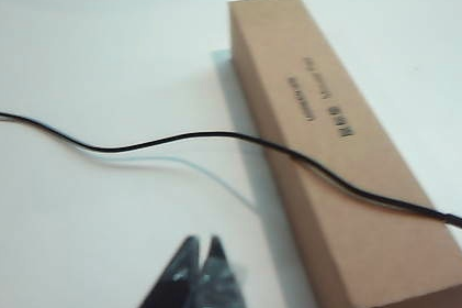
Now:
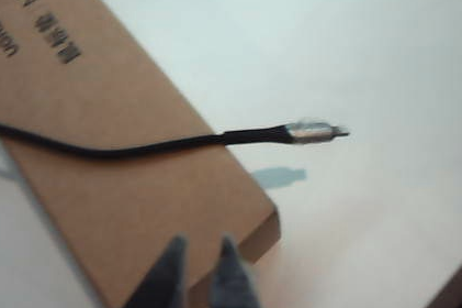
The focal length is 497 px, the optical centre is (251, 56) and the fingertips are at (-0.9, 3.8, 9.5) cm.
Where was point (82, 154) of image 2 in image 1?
[346, 188]
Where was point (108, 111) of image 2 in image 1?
[366, 171]
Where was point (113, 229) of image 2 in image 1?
[356, 240]
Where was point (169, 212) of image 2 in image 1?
[397, 246]
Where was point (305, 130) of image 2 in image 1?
out of view
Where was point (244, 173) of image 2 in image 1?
[457, 246]
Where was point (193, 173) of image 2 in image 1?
[419, 230]
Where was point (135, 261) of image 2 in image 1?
[366, 265]
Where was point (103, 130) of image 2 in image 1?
[362, 180]
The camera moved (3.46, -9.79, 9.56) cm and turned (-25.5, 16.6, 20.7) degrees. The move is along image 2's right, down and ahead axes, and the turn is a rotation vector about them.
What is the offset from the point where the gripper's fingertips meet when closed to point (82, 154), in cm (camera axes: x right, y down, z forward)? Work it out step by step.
Same point in image 1: (346, 188)
Lens distortion: small
Corrected for the turn = (346, 188) rotated by (25.5, -16.6, -20.7) degrees = (201, -49)
Parallax in y = -49 - 154 = -203 px
Pixels from centre = -49 - 56 = -105 px
Depth = (focal length * move down - pixels from centre * move ahead) / parallax = (497 * (-9.79) - (-105) * 9.56) / (-203) = (-4865.63 - (-1003.8)) / (-203) = -3861.83 / (-203) = 19.0 cm
Right of the camera = (x - centre x) * depth / focal length = (82 - 251) * 19.0 / 497 = -6.5 cm
Down from the camera = (y - centre y) * depth / focal length = (154 - 56) * 19.0 / 497 = 3.7 cm
From the fingertips = (right, down, depth) - fingertips = (-6.5, 3.7, 19.0) - (-0.9, 3.8, 9.5) = (-5.6, -0.1, 9.5) cm
Would closing now pinch that exact spot? no
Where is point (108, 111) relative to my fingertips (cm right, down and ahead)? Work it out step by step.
Same point in image 1: (366, 171)
Lens distortion: small
Corrected for the turn = (366, 171) rotated by (25.5, -16.6, -20.7) degrees = (213, -72)
Parallax in y = -72 - 111 = -183 px
Pixels from centre = -72 - 56 = -128 px
Depth = (focal length * move down - pixels from centre * move ahead) / parallax = (497 * (-9.79) - (-128) * 9.56) / (-183) = (-4865.63 - (-1223.68)) / (-183) = -3641.95 / (-183) = 19.9 cm
Right of the camera = (x - centre x) * depth / focal length = (108 - 251) * 19.9 / 497 = -5.7 cm
Down from the camera = (y - centre y) * depth / focal length = (111 - 56) * 19.9 / 497 = 2.2 cm
From the fingertips = (right, down, depth) - fingertips = (-5.7, 2.2, 19.9) - (-0.9, 3.8, 9.5) = (-4.8, -1.6, 10.4) cm
Would closing now pinch that exact spot? no
